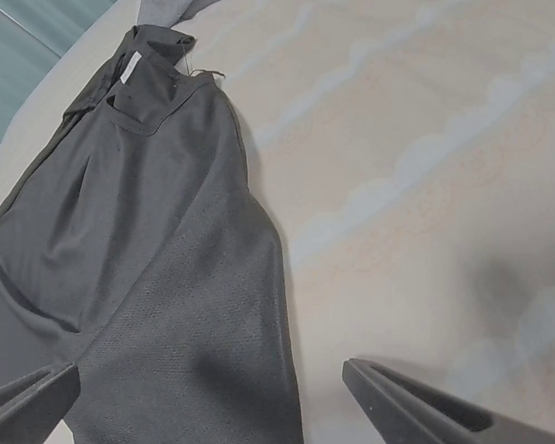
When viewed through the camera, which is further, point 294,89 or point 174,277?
point 294,89

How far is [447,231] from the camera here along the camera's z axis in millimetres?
107

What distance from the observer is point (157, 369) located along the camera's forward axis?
0.119 m

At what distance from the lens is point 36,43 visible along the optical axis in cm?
104.1

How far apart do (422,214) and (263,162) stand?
87 millimetres

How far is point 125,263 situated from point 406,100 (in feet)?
0.604

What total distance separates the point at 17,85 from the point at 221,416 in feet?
6.536

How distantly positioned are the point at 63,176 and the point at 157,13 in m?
0.259

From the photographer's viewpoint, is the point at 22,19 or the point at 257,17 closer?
the point at 257,17

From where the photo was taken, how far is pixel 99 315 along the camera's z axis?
0.154 metres

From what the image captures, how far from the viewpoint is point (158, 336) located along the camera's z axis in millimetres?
127

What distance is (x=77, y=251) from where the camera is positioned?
0.195m

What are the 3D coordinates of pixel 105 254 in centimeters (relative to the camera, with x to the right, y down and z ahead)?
(-11.8, 2.3, 17.6)

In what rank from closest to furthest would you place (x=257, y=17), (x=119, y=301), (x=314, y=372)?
(x=314, y=372) → (x=119, y=301) → (x=257, y=17)

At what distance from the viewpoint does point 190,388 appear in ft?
0.363

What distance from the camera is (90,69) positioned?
18.47 inches

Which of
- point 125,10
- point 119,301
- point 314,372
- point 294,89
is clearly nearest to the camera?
point 314,372

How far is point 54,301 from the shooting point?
18.2 centimetres

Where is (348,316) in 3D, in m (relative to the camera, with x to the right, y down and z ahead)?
(0.028, 0.036, 0.111)

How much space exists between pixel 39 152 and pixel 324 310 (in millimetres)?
500

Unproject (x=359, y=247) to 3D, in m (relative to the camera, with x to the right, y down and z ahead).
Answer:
(0.034, 0.010, 0.120)

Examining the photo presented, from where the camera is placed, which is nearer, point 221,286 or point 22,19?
point 221,286

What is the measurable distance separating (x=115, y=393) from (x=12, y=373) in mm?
172
